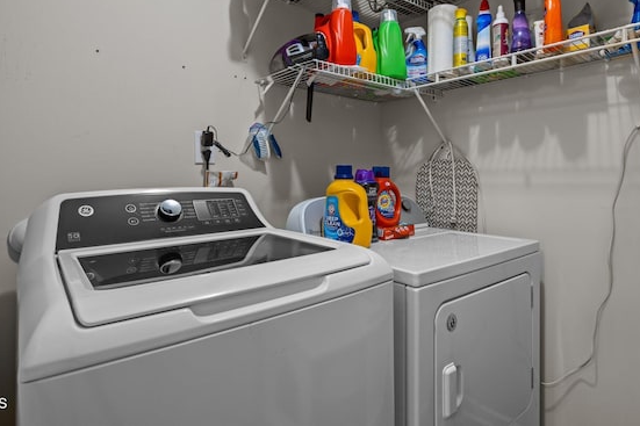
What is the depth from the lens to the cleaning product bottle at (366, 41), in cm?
192.5
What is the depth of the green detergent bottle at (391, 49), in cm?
194.3
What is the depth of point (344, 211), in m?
1.544
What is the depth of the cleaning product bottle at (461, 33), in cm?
185.6
